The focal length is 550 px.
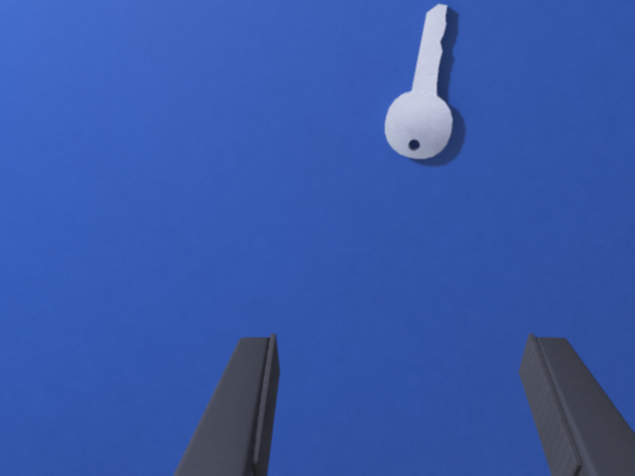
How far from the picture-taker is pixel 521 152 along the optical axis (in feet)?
0.598

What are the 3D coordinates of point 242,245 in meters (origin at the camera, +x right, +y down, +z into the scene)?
(-0.030, 0.003, 0.224)

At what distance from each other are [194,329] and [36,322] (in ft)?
0.276

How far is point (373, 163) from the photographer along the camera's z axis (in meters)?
0.197

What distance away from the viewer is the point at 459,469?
23.6 cm

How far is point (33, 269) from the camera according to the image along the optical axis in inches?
10.15

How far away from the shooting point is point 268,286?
228mm

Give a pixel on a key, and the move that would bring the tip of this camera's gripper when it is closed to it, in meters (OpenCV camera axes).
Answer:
(424, 100), offset (0.019, -0.067, 0.075)

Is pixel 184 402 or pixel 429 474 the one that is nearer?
pixel 429 474

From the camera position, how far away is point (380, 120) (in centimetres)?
19.1

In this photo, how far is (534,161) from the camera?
0.182 m

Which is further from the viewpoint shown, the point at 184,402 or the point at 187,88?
the point at 184,402

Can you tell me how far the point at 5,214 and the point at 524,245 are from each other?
21.9 centimetres

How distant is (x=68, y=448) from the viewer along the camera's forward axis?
29.7cm

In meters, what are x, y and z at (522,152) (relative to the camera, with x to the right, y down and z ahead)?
(0.068, -0.029, 0.182)

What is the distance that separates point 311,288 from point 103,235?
93 mm

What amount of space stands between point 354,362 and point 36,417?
7.08 inches

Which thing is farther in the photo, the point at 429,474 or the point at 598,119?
the point at 429,474
